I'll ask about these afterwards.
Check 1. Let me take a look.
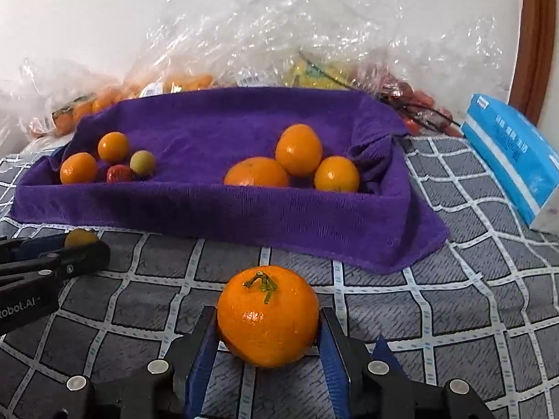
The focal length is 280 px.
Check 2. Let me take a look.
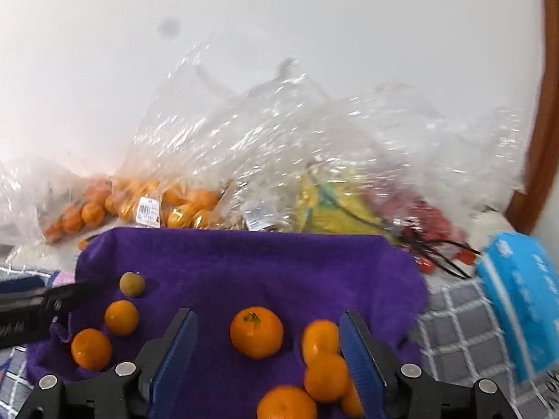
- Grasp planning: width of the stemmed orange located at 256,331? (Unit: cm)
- It's about 4.5 cm across.
